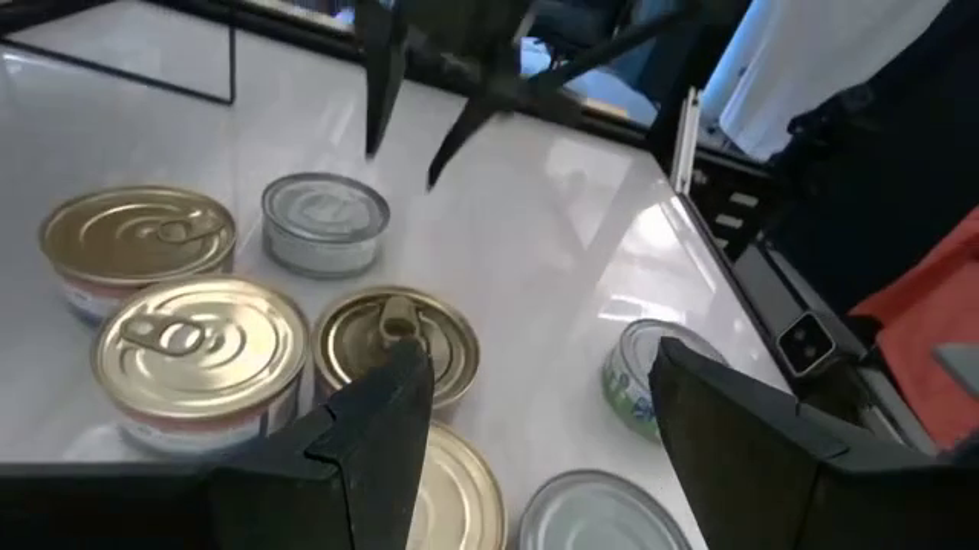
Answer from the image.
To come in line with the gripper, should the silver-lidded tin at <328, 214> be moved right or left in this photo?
right
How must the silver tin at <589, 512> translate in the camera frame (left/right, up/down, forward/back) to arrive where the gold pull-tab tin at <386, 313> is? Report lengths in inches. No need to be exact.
left: 4, up: 4, forward: 2
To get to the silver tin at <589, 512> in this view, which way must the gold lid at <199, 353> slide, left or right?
right
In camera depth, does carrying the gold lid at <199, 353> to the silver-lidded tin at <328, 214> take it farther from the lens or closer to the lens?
farther
